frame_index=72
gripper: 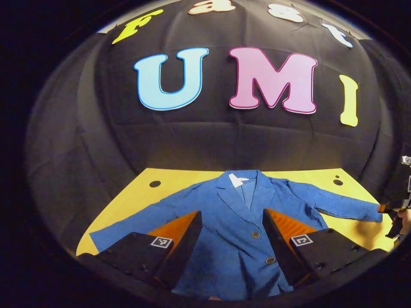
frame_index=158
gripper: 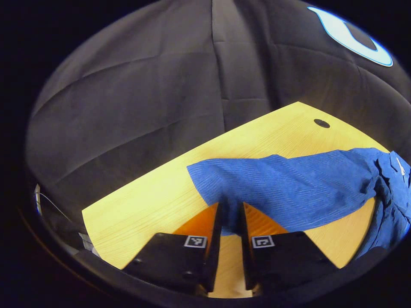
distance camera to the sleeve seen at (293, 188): 5.4 inches.
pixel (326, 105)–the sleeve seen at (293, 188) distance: 16.6 inches.
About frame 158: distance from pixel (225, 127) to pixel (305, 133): 16.0 inches.
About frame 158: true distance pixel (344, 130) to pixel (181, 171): 17.6 inches.
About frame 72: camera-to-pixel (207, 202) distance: 16.2 inches.
